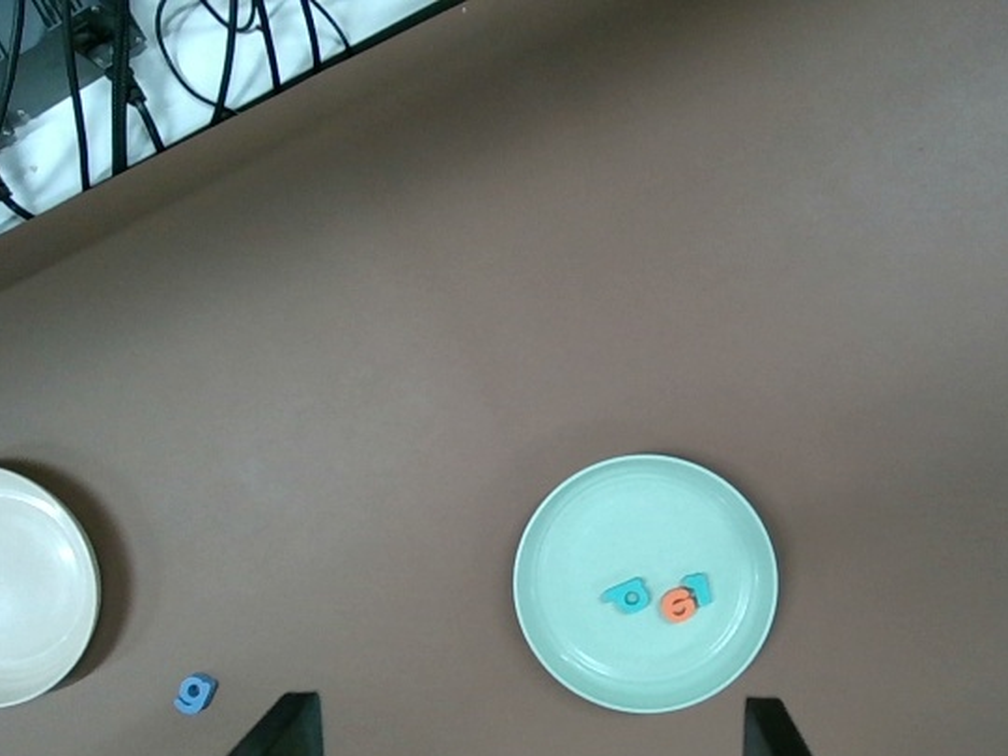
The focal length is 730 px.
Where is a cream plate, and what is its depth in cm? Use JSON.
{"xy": [32, 585], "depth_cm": 59.0}
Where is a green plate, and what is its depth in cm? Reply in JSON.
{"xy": [648, 585], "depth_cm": 56.6}
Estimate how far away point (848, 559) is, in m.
0.562
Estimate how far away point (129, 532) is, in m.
0.590
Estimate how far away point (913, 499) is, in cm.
55.6
